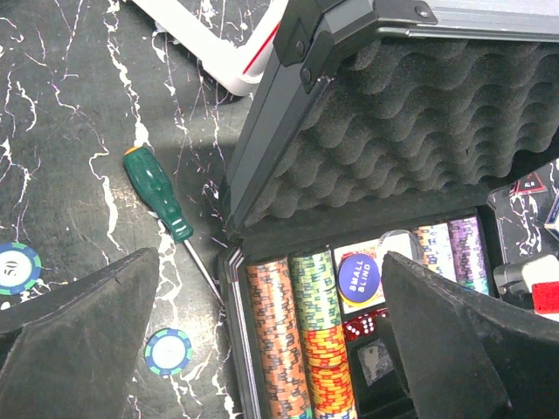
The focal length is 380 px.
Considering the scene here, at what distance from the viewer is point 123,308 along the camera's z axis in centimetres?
11.5

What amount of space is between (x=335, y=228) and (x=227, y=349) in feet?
0.492

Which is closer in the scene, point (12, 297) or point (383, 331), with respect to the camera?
point (12, 297)

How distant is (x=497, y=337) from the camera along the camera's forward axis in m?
0.073

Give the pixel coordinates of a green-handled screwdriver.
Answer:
(158, 195)

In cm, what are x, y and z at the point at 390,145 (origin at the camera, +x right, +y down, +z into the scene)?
(7.6, -4.4, 25.9)

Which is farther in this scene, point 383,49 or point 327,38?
point 383,49

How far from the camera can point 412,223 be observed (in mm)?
394

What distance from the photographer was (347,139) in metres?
0.230

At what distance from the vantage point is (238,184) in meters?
0.251

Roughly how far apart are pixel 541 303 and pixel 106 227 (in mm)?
325

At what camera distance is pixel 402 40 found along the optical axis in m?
0.162

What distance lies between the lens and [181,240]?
323mm

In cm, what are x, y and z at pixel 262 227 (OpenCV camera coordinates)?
(-1.4, 1.4, 30.5)

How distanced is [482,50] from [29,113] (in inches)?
12.67

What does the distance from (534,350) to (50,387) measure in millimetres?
93

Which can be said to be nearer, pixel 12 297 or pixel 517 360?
pixel 517 360

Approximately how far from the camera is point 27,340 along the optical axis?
0.229 ft
